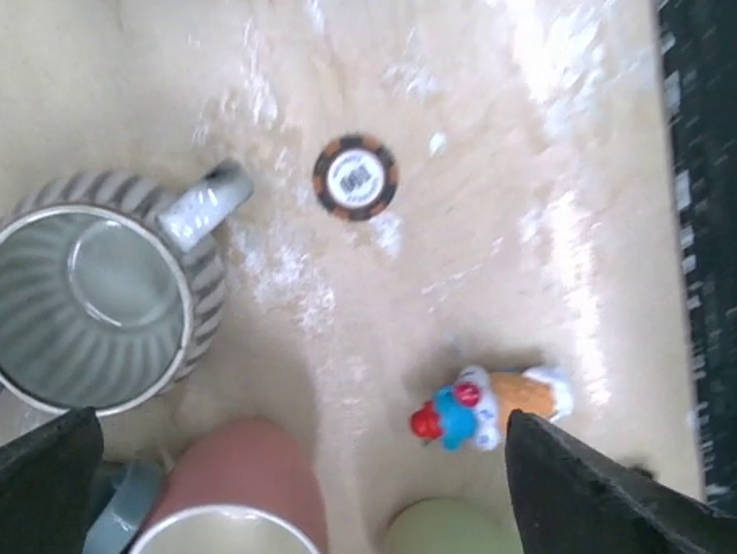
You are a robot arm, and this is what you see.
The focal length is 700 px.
### Between the ice-cream toy and the ribbed light grey mug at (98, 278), which object is the farther one from the gripper's fingertips?
the ribbed light grey mug

### Against the poker chip, is the ribbed light grey mug positioned right or left in this shot?
left

### Image-space vertical direction needed to move the ribbed light grey mug onto the poker chip: up or down?
up

